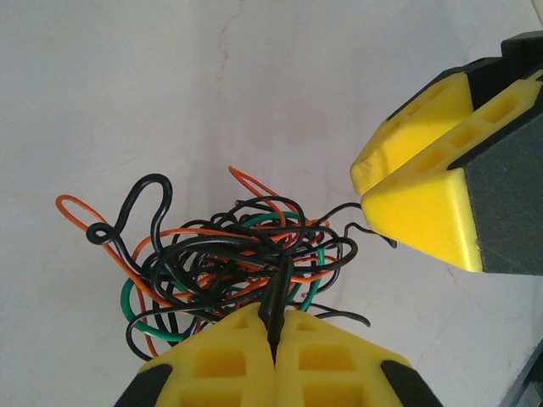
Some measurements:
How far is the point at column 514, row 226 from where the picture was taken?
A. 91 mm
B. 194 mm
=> A. 91 mm
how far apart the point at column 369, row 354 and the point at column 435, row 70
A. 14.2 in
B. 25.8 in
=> A. 14.2 in
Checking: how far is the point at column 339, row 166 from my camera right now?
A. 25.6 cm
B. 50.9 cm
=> A. 25.6 cm
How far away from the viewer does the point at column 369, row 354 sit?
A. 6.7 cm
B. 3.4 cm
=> A. 6.7 cm
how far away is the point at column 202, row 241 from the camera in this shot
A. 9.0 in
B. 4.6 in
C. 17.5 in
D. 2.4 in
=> B. 4.6 in
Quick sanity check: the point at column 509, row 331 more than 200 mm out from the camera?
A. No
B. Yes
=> B. Yes
